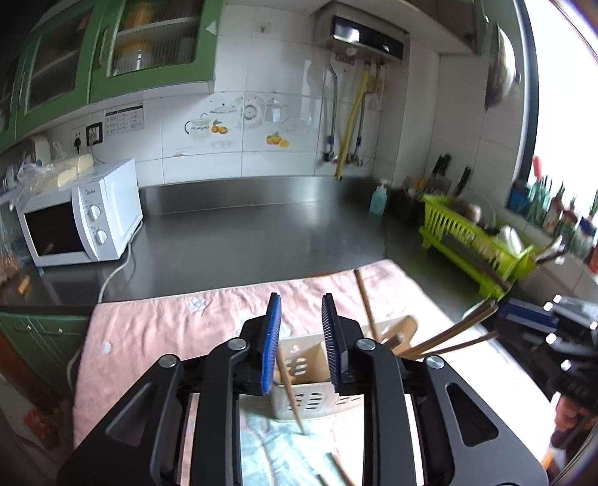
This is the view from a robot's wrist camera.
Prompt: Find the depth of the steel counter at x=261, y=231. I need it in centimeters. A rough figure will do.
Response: 76 cm

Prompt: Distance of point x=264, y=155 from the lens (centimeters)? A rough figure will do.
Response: 90 cm

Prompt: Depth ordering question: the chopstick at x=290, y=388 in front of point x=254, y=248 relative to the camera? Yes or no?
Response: yes

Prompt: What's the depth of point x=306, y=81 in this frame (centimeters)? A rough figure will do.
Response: 78 cm

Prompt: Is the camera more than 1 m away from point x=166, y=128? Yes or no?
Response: no

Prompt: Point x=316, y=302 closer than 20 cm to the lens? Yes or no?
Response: no

